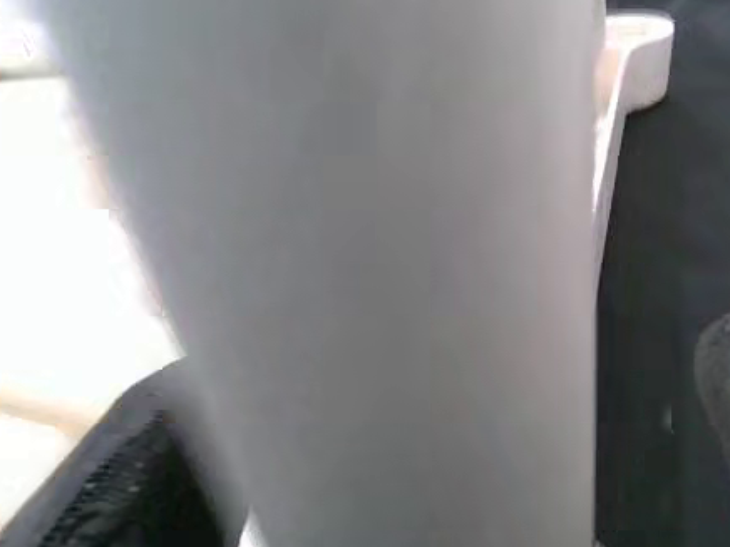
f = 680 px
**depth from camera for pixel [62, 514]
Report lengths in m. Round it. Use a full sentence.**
Pixel [62, 514] appears at a camera distance of 0.07 metres.

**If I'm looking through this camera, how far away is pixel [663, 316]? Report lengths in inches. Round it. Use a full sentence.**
Along the camera's viewing axis, pixel [663, 316] is 9 inches out.

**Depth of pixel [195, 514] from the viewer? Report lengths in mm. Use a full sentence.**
Looking through the camera, pixel [195, 514] is about 74 millimetres away.

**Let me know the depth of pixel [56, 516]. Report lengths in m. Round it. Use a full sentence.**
The distance between the lens and pixel [56, 516] is 0.07 metres.

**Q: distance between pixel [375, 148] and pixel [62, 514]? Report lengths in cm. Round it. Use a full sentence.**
The segment joining pixel [375, 148] and pixel [62, 514] has a length of 4 centimetres.

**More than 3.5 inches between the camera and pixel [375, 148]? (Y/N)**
N

